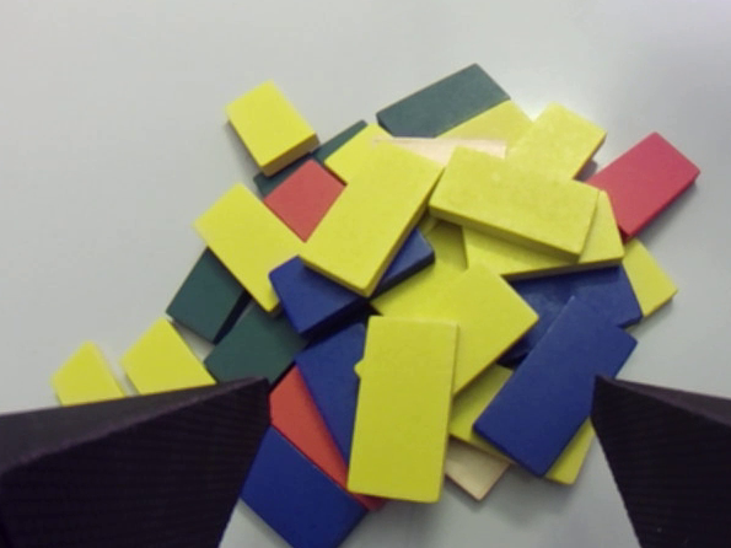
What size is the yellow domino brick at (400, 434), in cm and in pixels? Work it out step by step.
Physical span ≈ 4.1 cm
Endpoints: (393, 497), (413, 320)
Apparent span = sqrt((413 - 393)^2 + (497 - 320)^2) = 178 px
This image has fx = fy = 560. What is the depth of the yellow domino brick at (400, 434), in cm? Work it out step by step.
Distance from the camera = focal length * physical span / apparent span = 560 * 4.1 / 178 = 12.9 cm
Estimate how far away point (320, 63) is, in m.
0.207
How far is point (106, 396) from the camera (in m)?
0.147
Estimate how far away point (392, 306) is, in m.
0.147
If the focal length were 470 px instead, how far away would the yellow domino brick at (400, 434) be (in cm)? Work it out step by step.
Distance from the camera = focal length * physical span / apparent span = 470 * 4.1 / 178 = 10.8 cm
